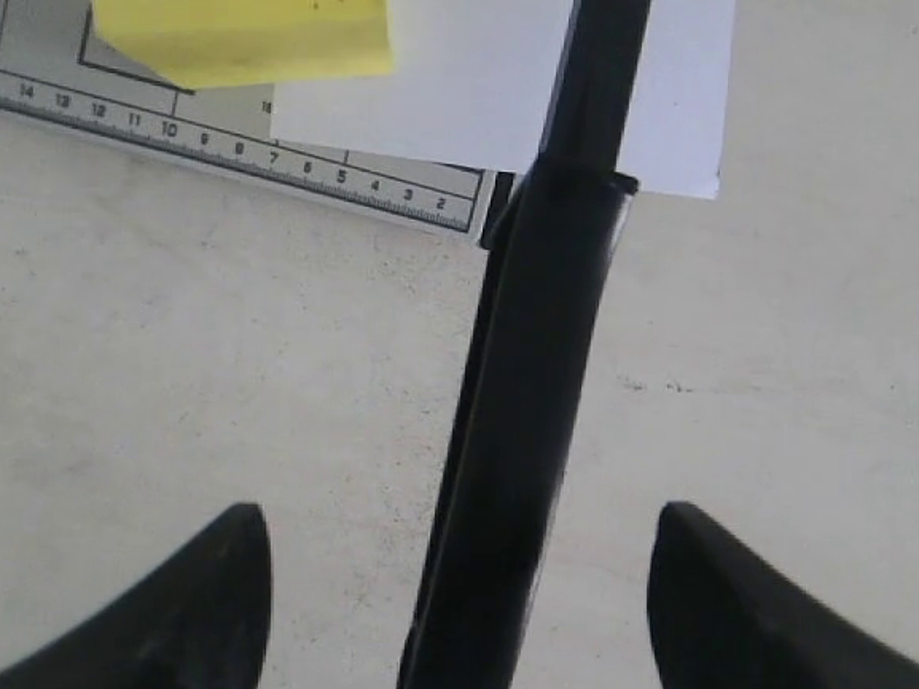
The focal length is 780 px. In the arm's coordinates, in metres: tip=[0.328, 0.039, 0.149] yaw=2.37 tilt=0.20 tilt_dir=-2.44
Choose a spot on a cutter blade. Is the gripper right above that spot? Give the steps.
Cutter blade: pixel (510, 479)
Spot straight below the gripper: (463, 555)
Error right in the picture ≈ 0.005 m
Error up in the picture ≈ 0.019 m
Picture right, in the arm's axes = (cos(yaw), sin(yaw)) = (cos(2.37), sin(2.37)) = (-0.717, 0.697)
Picture up, in the arm's axes = (-sin(yaw), cos(yaw)) = (-0.697, -0.717)
Move = error right × picture right + error up × picture up = 0.005 × (-0.717, 0.697) + 0.019 × (-0.697, -0.717) = (-0.017, -0.010) m
Target = tip + move = (0.328, 0.039) + (-0.017, -0.010) = (0.311, 0.029) m
Distance to move = √((-0.017)² + (-0.010)²) = 0.01972 m
Lined up (within 0.02 m)? 0.01972 < 0.02, so yes
